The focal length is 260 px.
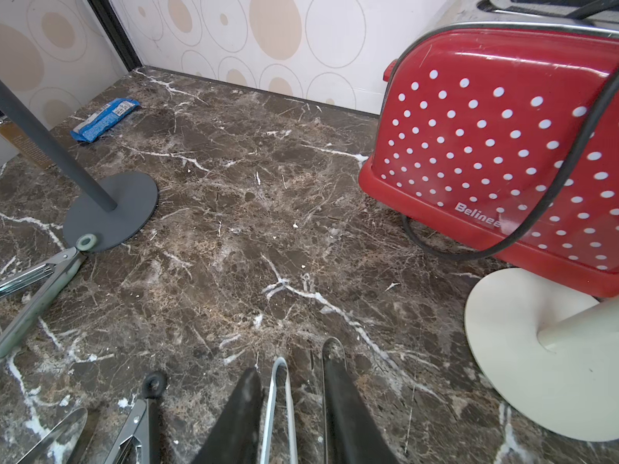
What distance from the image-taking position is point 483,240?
0.289m

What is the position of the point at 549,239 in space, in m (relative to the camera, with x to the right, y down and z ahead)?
(0.220, 0.006, 0.255)

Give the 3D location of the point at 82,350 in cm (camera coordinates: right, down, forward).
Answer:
(-25.1, 12.2, 27.0)

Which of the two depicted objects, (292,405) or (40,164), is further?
(40,164)

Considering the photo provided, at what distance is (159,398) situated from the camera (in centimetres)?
24.5

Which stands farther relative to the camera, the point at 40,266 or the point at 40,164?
the point at 40,164

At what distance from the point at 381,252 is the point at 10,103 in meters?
0.414

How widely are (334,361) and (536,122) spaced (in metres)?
0.244

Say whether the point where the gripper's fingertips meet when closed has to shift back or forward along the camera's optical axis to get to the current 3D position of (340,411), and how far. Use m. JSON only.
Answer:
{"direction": "back", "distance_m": 0.023}

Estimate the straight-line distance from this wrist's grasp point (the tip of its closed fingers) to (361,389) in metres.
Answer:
0.180

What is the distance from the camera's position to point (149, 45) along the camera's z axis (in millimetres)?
598

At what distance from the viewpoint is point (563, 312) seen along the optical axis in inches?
10.61

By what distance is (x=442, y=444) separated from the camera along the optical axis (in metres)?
0.224

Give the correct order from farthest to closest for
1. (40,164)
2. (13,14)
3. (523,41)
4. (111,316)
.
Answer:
1. (13,14)
2. (40,164)
3. (111,316)
4. (523,41)

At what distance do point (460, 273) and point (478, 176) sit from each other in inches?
4.15

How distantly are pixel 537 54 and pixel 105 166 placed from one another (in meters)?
0.562

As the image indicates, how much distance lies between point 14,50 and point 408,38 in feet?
2.378

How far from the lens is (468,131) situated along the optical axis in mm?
227

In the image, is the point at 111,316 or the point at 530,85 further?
the point at 111,316

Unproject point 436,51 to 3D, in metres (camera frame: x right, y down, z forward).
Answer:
(0.098, -0.131, 0.208)

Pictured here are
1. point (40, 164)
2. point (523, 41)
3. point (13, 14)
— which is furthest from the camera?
point (13, 14)

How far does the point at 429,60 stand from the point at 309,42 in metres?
0.315

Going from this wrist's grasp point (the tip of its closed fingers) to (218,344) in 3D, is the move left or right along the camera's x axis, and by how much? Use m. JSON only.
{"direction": "left", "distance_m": 0.092}

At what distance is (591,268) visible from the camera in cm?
25.5

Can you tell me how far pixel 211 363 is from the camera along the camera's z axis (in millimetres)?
260

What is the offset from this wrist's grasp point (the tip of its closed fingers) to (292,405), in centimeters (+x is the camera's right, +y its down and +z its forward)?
(-1.0, 9.2, 13.3)

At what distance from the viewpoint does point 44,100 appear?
52.4cm
